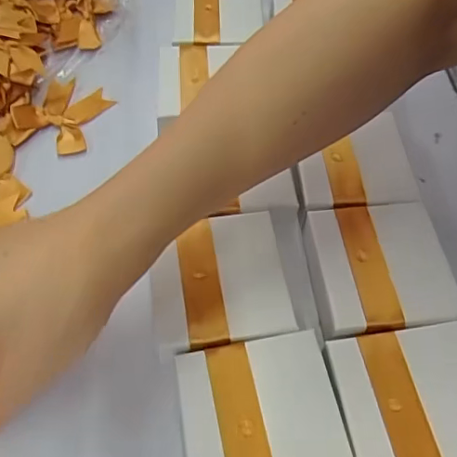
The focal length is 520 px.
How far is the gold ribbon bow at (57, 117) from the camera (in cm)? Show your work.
Edge pixels: (11, 107), (111, 106)
Real size ≈ 7.0 cm
Size in the image = sqrt((111 - 11)^2 + (107 - 106)^2) = 100 px
Depth = focal length * real size / size in the image = 520 * 7.0 / 100 = 36.4 cm
